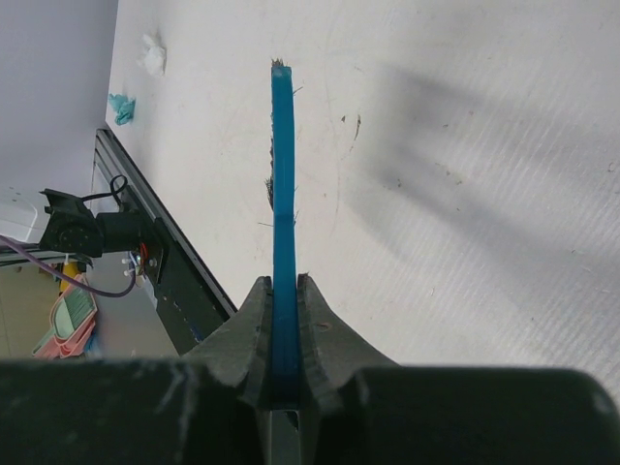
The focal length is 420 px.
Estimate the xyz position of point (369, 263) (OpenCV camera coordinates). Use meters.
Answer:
(0.042, 0.022, 0.303)

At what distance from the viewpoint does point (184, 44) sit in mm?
504

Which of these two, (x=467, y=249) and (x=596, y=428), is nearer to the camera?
(x=596, y=428)

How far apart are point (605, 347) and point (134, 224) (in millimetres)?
612

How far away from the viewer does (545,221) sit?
215mm

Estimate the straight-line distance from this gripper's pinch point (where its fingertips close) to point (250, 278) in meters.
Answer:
0.280

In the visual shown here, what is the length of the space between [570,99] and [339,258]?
180 mm

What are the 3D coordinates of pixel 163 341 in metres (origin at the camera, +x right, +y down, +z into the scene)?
(-0.225, 0.165, 0.618)

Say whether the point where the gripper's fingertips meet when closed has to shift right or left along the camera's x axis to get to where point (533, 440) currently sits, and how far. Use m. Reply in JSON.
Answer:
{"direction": "right", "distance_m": 0.026}

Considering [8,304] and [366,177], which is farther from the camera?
[8,304]

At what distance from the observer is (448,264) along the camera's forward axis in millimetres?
257

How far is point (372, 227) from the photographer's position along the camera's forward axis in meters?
0.300

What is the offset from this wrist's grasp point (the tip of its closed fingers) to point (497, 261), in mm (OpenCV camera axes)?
(114, -1, 86)

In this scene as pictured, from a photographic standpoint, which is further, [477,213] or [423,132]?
[423,132]

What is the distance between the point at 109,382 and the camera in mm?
31

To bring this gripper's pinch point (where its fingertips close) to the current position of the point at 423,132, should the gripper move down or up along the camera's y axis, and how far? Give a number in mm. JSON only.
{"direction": "up", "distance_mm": 80}

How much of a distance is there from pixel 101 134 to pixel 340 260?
2.259ft

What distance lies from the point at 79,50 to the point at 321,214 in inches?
25.74

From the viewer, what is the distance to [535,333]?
222 mm

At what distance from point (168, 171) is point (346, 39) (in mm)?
346

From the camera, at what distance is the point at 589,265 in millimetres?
202

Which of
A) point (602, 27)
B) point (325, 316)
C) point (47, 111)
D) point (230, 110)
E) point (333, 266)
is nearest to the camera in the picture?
point (325, 316)

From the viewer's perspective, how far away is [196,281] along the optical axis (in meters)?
0.523

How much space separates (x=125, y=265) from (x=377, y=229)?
0.576 m

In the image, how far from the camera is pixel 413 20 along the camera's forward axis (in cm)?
26.4

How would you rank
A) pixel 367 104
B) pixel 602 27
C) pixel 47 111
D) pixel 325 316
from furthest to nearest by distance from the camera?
pixel 47 111, pixel 367 104, pixel 602 27, pixel 325 316

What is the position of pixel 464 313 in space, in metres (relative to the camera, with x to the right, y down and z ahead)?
(0.091, 0.048, 0.251)
